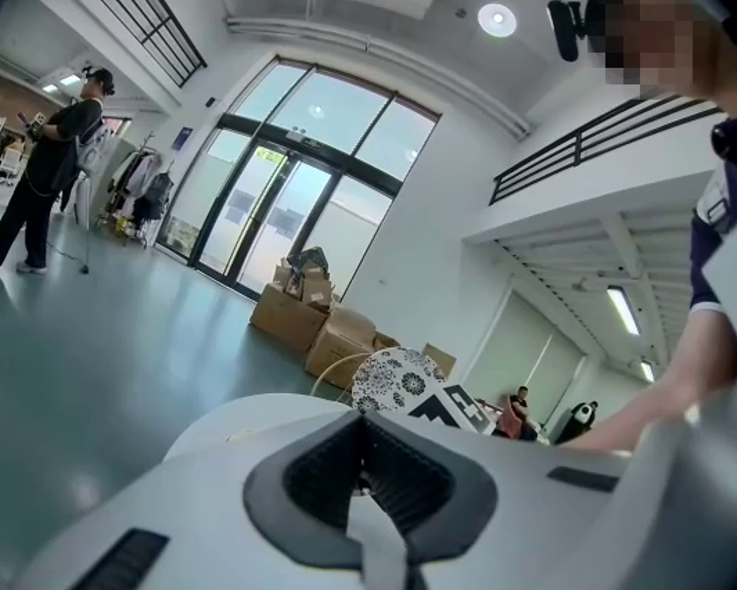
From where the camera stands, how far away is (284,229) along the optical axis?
3018 millimetres

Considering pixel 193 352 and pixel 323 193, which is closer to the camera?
pixel 193 352

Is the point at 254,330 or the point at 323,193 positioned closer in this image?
the point at 254,330

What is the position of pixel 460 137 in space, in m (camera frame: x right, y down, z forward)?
(1.558, -2.648, 2.967)

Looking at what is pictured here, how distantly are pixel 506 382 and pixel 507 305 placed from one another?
56.48 inches

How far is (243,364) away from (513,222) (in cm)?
307.2

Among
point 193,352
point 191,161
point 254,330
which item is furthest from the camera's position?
point 191,161

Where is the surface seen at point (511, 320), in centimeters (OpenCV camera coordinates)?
(248.0, 40.7, 324.5)

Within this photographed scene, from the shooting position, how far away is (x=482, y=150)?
3.00m

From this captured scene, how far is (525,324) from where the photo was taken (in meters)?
3.30

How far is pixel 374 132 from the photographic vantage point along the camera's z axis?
305.6 cm

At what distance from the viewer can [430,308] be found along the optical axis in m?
3.02

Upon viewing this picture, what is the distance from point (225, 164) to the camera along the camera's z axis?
2.77 metres

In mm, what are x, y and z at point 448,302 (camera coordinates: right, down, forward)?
(1192, 105, 3046)

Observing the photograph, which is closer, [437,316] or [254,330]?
[254,330]

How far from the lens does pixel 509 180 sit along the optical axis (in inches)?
106.59

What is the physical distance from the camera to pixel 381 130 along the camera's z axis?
10.051 feet

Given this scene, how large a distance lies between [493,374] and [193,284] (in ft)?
16.02

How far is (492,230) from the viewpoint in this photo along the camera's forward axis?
2519mm

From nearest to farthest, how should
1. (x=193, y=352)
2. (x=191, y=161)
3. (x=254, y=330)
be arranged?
1. (x=193, y=352)
2. (x=254, y=330)
3. (x=191, y=161)

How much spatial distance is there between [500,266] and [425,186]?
1.73 m

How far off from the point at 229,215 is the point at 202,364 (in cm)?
266.1

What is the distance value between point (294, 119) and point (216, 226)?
7.289 feet
